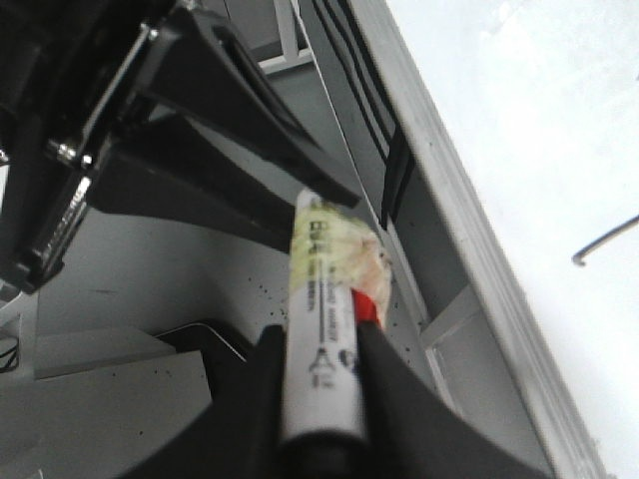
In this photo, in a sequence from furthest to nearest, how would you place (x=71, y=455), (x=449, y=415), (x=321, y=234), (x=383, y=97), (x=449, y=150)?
(x=71, y=455)
(x=383, y=97)
(x=449, y=150)
(x=321, y=234)
(x=449, y=415)

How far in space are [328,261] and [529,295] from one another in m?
0.14

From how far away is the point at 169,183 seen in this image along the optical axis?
0.14 metres

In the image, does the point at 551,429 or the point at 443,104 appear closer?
the point at 551,429

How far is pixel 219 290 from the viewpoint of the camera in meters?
1.15

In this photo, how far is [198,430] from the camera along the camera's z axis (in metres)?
0.07

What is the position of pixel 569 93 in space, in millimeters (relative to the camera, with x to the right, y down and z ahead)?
(105, -58, 210)

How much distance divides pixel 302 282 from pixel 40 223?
0.344 ft

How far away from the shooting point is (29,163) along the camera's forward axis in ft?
0.47

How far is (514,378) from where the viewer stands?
0.713 feet

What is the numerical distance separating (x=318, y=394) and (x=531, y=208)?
16.7 cm

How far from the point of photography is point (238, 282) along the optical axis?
3.792ft

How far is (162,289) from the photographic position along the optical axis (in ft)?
3.82

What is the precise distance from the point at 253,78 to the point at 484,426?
44.7cm

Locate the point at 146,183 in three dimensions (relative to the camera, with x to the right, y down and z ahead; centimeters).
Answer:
(-5.2, -1.3, 14.4)

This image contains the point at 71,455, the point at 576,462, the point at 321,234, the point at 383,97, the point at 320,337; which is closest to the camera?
the point at 320,337

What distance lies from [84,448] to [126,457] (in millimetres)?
55

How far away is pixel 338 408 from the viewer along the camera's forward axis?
0.275 ft

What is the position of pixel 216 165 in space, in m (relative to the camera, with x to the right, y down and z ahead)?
(-0.035, -0.021, 0.159)

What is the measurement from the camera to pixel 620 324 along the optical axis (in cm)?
19.4

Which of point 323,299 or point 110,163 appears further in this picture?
point 110,163

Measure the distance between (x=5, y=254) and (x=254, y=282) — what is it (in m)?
0.99

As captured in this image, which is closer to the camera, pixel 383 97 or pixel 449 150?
pixel 449 150
